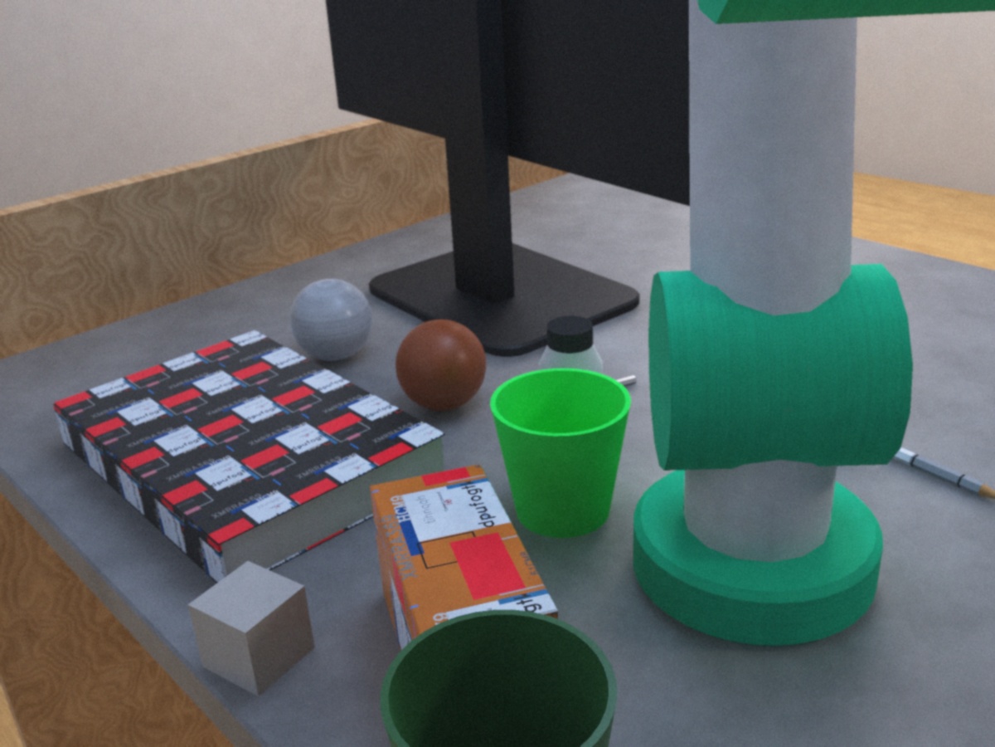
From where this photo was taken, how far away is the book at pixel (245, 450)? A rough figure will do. 66 cm
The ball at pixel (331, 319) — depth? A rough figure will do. 80 cm
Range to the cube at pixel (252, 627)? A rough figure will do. 49 cm
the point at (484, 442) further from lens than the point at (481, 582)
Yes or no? Yes
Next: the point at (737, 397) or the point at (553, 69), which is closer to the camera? The point at (737, 397)
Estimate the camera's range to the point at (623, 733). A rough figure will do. 48 cm
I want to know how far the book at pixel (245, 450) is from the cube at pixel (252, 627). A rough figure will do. 18 cm
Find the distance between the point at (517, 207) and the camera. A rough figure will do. 118 cm
